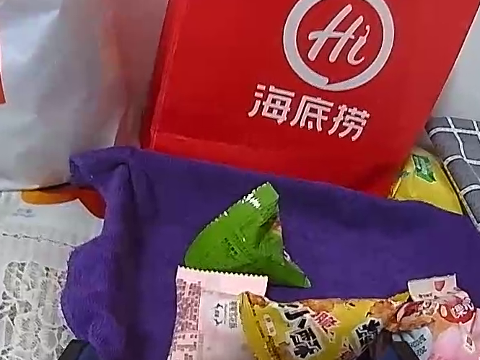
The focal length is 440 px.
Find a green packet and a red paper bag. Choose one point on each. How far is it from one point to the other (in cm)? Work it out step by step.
Green packet: at (245, 239), depth ≈ 26.2 cm
Red paper bag: at (320, 11), depth ≈ 27.4 cm
Offset in the image plane ≈ 16.4 cm
Depth offset = 27.4 − 26.2 = 1.2 cm
Distance = √(offset in the image plane² + depth offset²) = √(16.4² + 1.2²) = 16.4 cm
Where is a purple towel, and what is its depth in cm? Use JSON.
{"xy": [356, 245], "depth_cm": 35.9}
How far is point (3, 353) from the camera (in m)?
0.197
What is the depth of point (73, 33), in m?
0.233
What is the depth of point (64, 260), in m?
0.259
